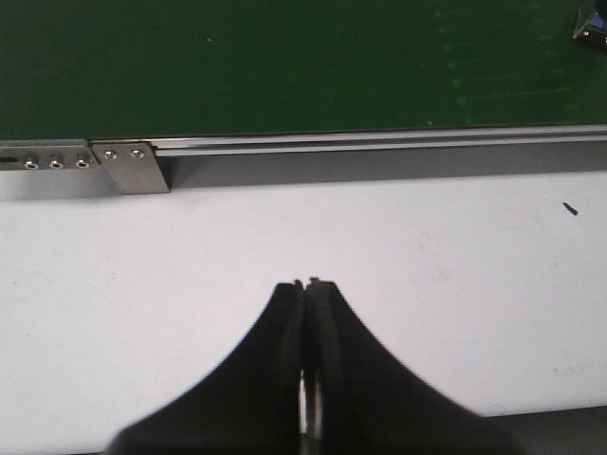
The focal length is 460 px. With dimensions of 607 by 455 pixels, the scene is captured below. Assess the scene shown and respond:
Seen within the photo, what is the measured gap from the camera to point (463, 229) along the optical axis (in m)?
0.35

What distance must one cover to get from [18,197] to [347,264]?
0.24 meters

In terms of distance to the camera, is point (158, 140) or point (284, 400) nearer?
point (284, 400)

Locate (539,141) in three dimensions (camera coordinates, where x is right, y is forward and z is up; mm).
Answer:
(158, 316, 44)

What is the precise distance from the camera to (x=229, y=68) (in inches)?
11.91

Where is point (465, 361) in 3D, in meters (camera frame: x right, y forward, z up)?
(0.106, 0.309, -0.103)

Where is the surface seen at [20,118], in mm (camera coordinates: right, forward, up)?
(-168, 277, 52)

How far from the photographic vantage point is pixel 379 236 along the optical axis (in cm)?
34.0

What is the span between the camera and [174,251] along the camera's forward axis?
12.79 inches

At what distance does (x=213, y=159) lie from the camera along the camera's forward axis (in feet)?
1.16

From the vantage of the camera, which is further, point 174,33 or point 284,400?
point 174,33

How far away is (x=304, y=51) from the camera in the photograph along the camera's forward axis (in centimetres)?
31.2

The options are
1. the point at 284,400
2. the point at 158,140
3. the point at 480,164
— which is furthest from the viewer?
the point at 480,164

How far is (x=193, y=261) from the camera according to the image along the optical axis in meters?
0.32

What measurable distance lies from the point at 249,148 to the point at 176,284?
10.6cm

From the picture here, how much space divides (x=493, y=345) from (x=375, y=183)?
0.14m

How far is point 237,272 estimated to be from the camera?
0.32 m

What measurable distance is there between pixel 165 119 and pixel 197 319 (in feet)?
0.43

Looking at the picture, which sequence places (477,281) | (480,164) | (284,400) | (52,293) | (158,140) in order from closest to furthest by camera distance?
(284,400)
(158,140)
(52,293)
(477,281)
(480,164)

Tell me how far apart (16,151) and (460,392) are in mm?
308

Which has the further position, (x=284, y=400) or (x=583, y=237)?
(x=583, y=237)

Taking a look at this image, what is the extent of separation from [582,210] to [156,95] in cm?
32.1

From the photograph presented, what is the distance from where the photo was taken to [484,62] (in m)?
0.32
